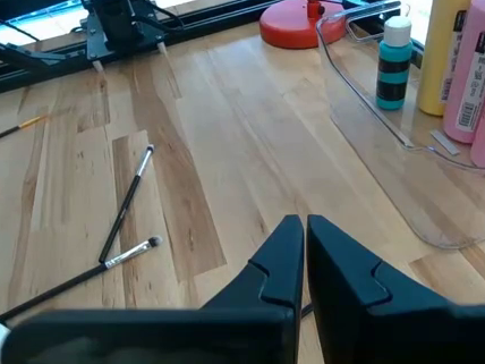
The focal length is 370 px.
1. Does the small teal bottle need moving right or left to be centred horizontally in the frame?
left
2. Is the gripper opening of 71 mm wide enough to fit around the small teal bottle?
yes
